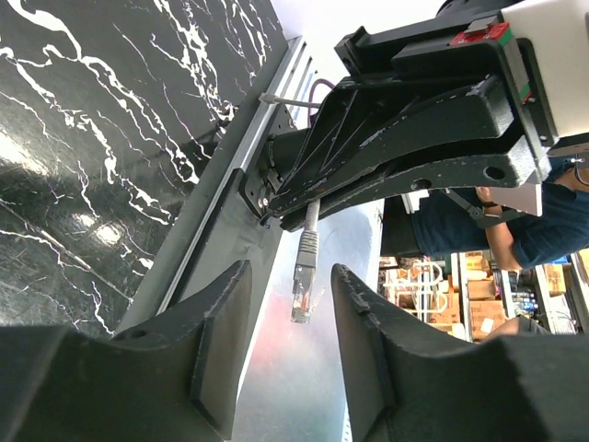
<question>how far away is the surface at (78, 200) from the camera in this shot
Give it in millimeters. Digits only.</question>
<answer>256</answer>
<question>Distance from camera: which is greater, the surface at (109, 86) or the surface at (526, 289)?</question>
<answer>surface at (526, 289)</answer>
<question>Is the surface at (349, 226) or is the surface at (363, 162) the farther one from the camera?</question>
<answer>surface at (349, 226)</answer>
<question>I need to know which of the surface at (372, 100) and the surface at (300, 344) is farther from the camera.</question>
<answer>surface at (300, 344)</answer>
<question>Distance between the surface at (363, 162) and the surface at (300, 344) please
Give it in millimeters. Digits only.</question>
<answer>413</answer>
